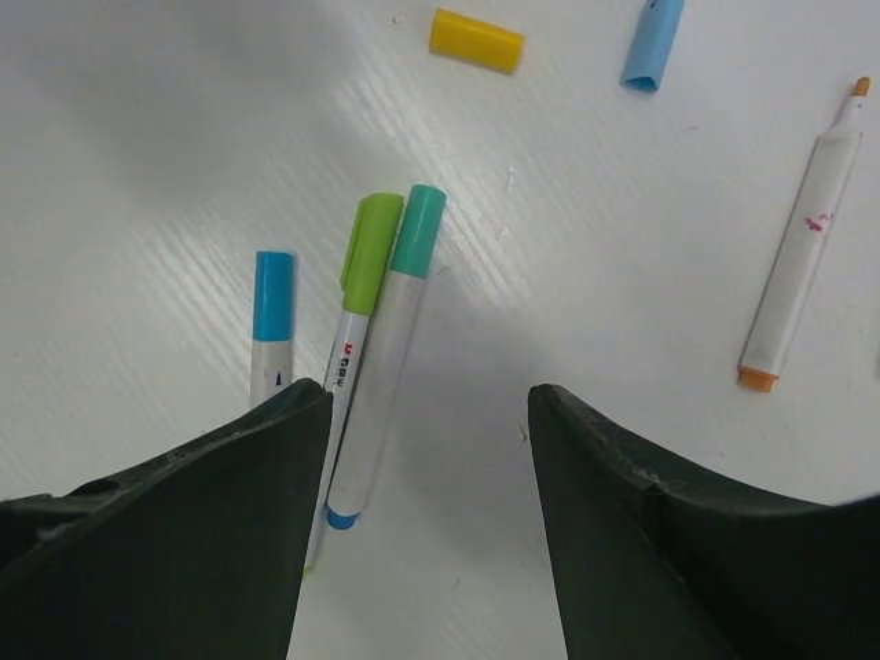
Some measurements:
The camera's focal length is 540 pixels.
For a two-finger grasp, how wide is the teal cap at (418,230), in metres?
Approximately 0.012 metres

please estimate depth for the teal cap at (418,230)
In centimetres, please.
Approximately 18.2 centimetres

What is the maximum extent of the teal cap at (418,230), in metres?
Approximately 0.030 metres

